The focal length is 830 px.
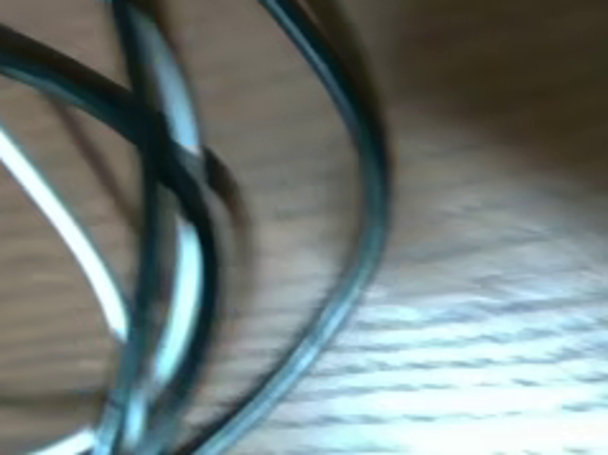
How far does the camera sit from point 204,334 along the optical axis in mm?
148

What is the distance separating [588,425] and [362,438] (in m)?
0.039

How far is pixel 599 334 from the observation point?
12.6 centimetres

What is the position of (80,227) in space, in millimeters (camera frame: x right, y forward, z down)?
(-40, 154, 0)

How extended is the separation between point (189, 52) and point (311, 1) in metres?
0.023

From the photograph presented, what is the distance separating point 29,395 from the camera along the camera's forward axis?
16.7 centimetres

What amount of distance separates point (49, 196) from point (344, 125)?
0.185 ft

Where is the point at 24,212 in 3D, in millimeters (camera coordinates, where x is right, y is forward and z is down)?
(-51, 158, -3)

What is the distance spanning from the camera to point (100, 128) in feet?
0.487

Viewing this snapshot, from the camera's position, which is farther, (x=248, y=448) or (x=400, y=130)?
(x=248, y=448)

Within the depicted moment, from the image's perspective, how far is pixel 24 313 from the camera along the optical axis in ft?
0.534

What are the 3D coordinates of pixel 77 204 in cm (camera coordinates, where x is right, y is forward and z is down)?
(-4.0, 15.3, -0.4)

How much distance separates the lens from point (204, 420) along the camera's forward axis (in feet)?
0.506

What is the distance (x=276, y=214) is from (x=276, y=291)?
0.044 ft

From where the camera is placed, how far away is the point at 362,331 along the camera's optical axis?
140mm

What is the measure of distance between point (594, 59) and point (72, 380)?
0.111 meters

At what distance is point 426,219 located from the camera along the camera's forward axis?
5.19 inches

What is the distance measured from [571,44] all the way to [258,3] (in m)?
0.049

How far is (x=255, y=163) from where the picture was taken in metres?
0.140

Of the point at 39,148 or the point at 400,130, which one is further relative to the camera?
the point at 39,148
